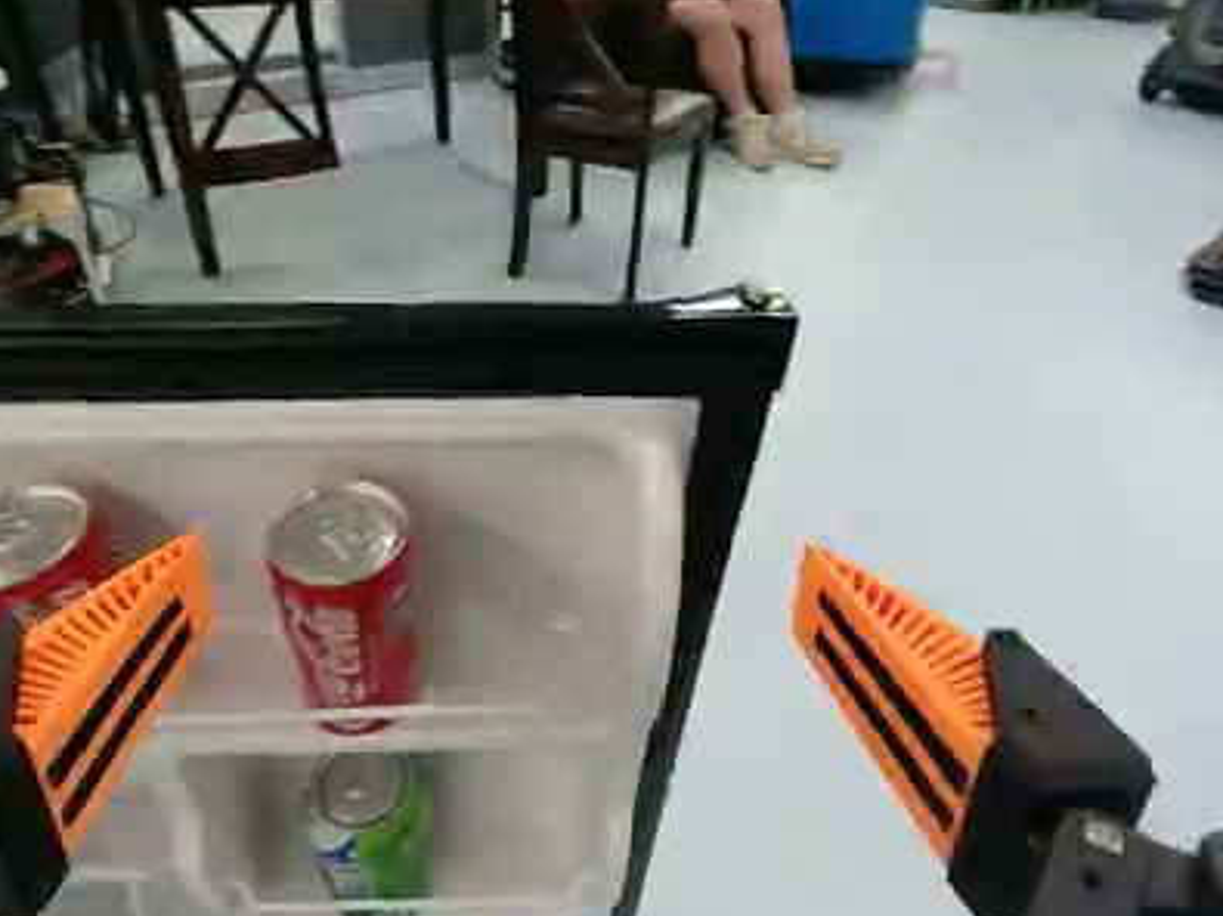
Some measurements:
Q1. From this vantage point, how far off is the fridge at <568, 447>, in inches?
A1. Roughly 11.0 inches.

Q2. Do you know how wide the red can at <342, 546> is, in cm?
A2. Roughly 4.8 centimetres.

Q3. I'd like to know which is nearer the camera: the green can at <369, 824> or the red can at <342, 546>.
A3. The red can.

